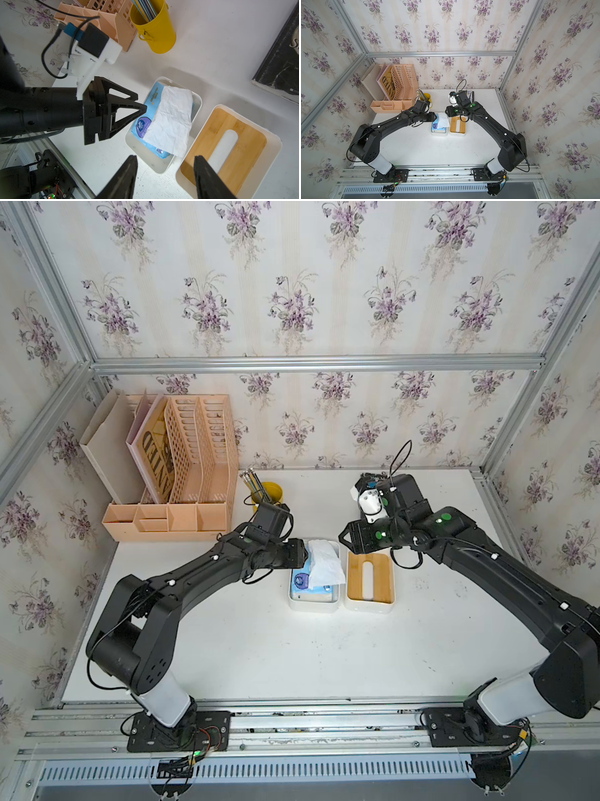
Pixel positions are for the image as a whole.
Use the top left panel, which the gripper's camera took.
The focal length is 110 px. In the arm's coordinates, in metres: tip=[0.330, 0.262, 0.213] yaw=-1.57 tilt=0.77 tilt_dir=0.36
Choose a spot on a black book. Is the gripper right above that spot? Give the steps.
Black book: at (290, 57)
Going straight down, the gripper lands at: (187, 141)
Gap right in the picture ≈ 0.219 m
Gap up in the picture ≈ 0.165 m
Picture right, in the arm's axes = (cos(yaw), sin(yaw)) = (cos(-1.57), sin(-1.57)) = (0.001, -1.000)
Picture up, in the arm's axes = (-sin(yaw), cos(yaw)) = (1.000, 0.001)
Move = gap right × picture right + gap up × picture up = 0.219 × (0.001, -1.000) + 0.165 × (1.000, 0.001) = (0.165, -0.219) m
Goal = tip + move = (0.330, 0.262) + (0.165, -0.219) = (0.495, 0.043) m
Length of the move = √(0.165² + (-0.219)²) = 0.274 m
Lined up (within 0.02 m)? 0.274 ≥ 0.02, so no
